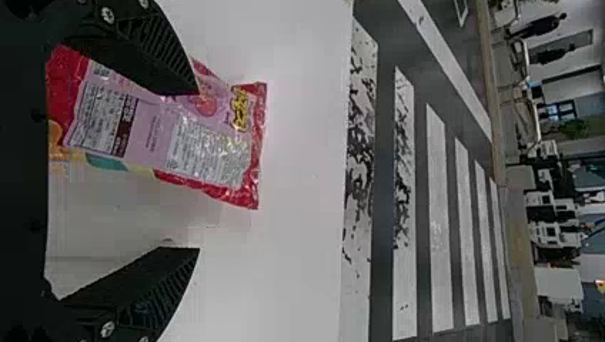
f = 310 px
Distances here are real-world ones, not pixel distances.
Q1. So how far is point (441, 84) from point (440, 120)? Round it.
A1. 0.6 metres

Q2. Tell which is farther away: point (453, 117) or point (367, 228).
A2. Point (453, 117)

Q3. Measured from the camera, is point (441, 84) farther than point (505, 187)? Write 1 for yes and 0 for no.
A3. 0

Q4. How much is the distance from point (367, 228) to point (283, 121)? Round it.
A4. 1.7 metres

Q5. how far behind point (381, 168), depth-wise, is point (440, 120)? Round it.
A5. 1.2 metres

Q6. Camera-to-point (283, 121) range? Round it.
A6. 0.5 metres

